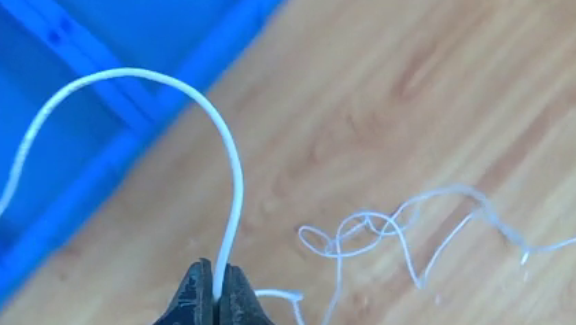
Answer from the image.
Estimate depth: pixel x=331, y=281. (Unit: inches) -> 17
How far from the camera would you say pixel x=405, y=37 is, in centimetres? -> 48
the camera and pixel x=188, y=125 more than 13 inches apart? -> yes
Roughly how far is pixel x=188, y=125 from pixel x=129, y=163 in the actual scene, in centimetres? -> 7
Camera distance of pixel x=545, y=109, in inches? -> 18
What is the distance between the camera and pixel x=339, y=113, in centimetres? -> 47
